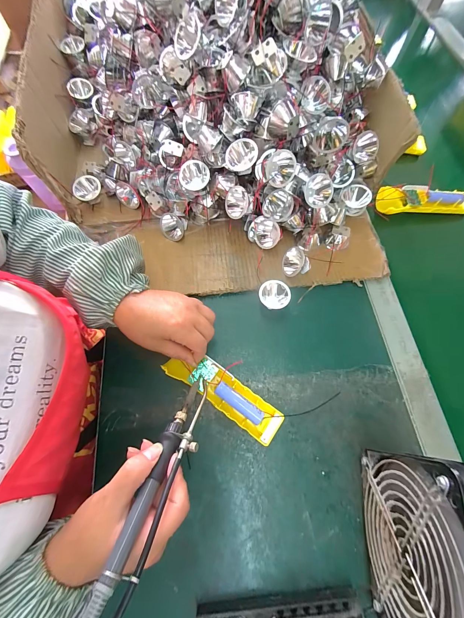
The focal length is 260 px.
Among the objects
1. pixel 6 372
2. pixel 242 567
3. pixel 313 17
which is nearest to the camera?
pixel 6 372

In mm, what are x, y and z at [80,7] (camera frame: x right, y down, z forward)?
(-281, -561, 478)

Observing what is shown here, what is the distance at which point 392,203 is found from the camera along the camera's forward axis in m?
0.437

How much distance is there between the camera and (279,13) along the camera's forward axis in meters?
0.312

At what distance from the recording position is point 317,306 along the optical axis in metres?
0.390

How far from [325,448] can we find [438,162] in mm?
933

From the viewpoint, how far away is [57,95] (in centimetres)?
45.7

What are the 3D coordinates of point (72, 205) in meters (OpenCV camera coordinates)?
(-0.262, -0.170, 0.422)

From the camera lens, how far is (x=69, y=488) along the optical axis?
298 mm

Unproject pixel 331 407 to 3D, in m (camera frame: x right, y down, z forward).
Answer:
(0.129, 0.128, 0.339)

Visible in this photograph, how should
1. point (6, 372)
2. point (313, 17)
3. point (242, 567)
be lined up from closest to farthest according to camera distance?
point (6, 372)
point (242, 567)
point (313, 17)

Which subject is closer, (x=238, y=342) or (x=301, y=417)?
(x=301, y=417)

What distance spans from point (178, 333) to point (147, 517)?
15.7cm

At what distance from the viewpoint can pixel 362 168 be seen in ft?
1.361

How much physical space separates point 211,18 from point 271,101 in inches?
4.84

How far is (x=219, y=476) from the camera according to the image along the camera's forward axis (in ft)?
1.015

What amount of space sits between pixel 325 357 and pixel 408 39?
123.4cm

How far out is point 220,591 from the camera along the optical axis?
0.270 meters

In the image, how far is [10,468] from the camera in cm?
20.1

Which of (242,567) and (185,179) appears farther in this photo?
(185,179)

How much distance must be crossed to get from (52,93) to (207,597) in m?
0.755

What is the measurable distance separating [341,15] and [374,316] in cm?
41.9

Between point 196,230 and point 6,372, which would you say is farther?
point 196,230
